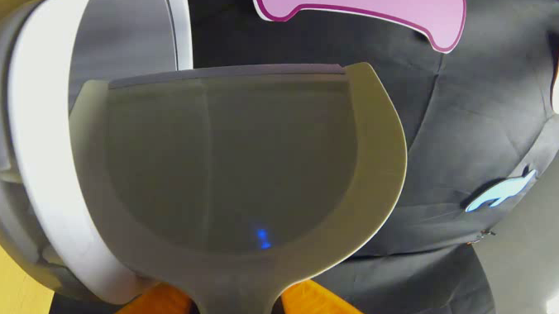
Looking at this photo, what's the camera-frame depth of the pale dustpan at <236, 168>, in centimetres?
15.3 cm

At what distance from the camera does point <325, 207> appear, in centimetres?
15.5 cm

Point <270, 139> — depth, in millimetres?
160 mm

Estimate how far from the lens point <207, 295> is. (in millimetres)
109 mm

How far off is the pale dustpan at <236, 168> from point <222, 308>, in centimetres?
8.9 cm

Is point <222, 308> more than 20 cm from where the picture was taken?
nope

